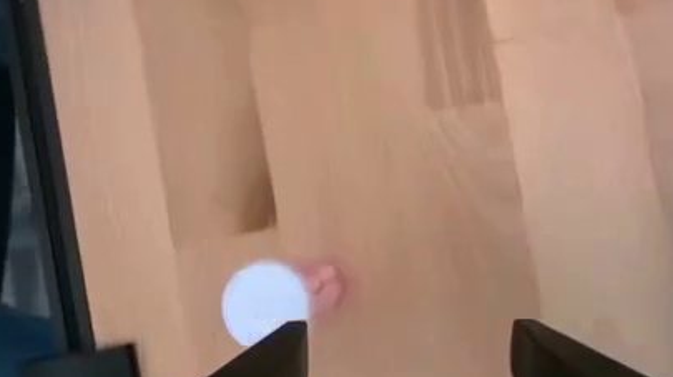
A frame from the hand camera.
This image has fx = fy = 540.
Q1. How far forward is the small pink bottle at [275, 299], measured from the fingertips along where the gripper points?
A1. About 4.2 cm

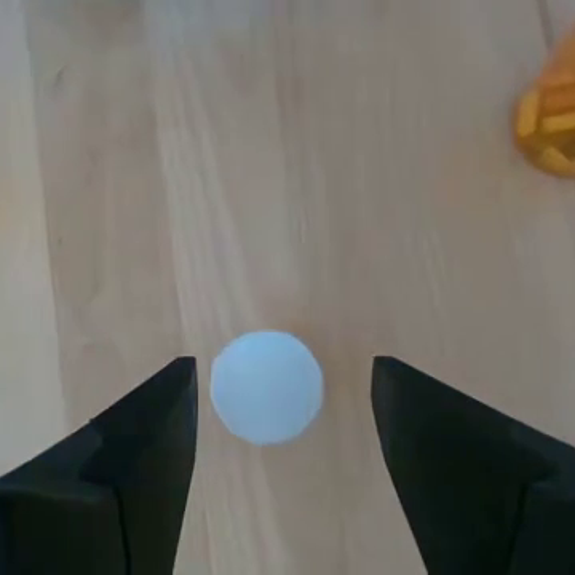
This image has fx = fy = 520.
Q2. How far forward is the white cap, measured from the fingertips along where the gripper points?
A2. About 1.1 cm

